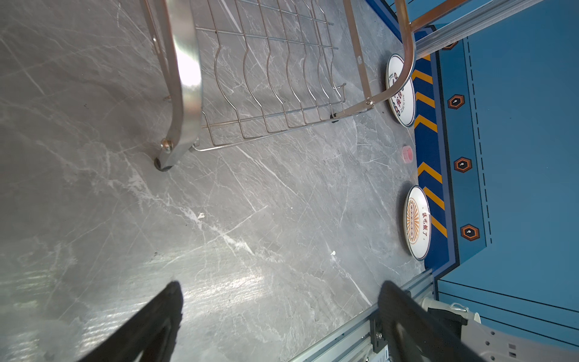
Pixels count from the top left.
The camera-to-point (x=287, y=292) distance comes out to 11.7 inches.
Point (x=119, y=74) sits 7.6 inches from the camera.
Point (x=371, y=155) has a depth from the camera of 19.2 inches.
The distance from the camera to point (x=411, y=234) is 23.0 inches.
